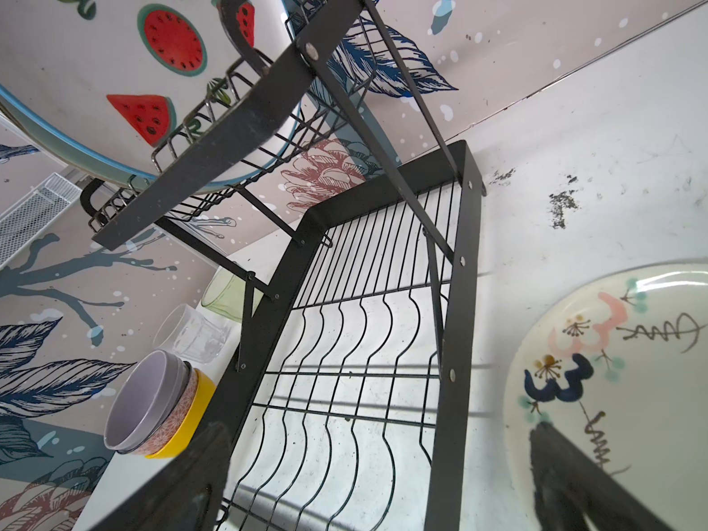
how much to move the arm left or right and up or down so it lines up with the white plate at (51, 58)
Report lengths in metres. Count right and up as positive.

(-0.18, 0.11)

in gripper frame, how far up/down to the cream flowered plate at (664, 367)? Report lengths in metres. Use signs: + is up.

-0.05

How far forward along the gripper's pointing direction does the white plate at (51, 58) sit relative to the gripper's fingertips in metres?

0.13

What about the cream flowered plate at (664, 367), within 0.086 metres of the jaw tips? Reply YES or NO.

NO

